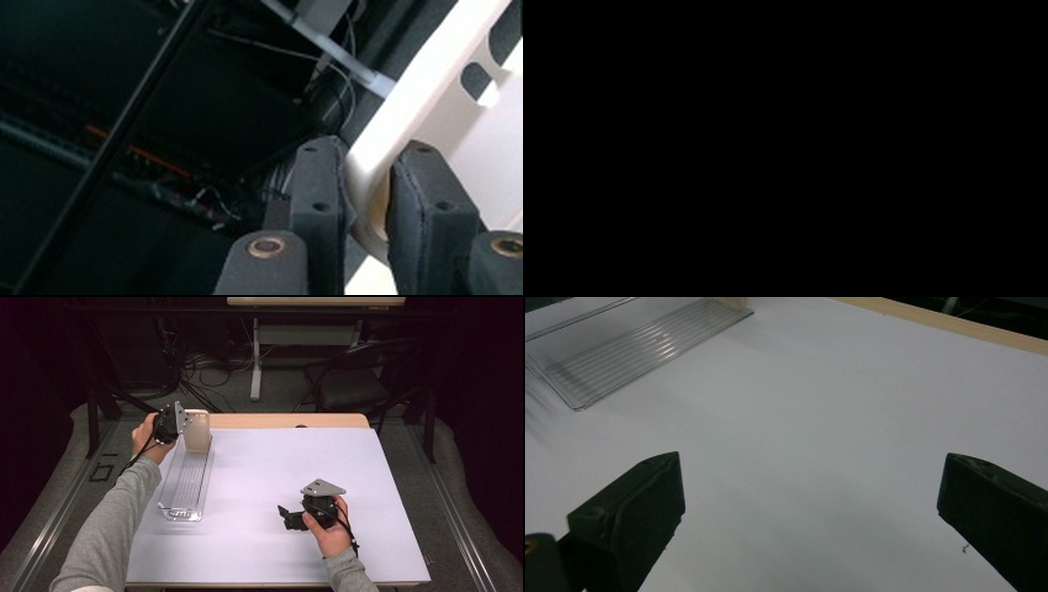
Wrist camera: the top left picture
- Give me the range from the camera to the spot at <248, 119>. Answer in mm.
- 1663 mm
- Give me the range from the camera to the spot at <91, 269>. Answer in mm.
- 1279 mm
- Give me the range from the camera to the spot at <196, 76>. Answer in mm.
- 1541 mm
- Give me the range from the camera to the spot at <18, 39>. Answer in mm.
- 1482 mm
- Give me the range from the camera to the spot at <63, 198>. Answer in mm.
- 1259 mm
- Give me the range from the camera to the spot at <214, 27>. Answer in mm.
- 1645 mm
